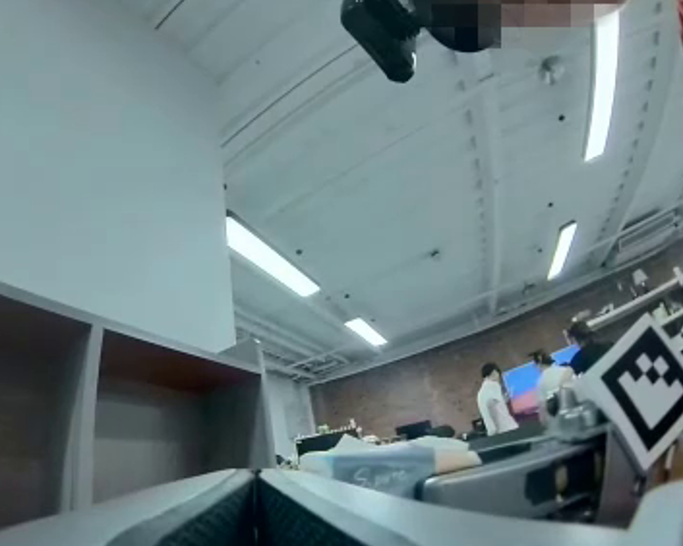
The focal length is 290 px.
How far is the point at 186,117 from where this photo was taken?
34.43 inches

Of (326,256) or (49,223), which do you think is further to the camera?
(326,256)

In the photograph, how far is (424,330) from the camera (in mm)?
5028

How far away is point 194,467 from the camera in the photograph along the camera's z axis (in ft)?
1.121

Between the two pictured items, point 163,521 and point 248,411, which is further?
point 248,411

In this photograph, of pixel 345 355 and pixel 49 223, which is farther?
pixel 345 355

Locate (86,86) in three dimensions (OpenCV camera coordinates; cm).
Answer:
(-55.9, -49.0, 47.9)

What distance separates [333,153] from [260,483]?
2.179 metres

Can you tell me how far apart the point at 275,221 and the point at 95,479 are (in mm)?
2324

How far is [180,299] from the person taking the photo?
48.5cm

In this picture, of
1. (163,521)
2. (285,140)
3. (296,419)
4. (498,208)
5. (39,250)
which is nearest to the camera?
(163,521)

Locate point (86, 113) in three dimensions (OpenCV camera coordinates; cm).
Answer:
(-51.4, -38.3, 44.9)

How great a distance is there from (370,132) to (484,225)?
6.118 ft

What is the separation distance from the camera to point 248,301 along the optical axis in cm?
320.6

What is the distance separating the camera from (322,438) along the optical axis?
2316 mm

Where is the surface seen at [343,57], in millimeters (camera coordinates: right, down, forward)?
(78, -1220, 1550)

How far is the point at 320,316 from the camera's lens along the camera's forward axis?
397.1 centimetres

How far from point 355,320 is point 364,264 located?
78.3 centimetres

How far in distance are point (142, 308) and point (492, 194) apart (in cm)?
283.4

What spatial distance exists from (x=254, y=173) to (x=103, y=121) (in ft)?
5.018

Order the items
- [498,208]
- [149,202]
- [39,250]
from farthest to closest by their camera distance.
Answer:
[498,208]
[149,202]
[39,250]

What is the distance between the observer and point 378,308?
427.2 centimetres

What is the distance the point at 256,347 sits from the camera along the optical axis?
427mm
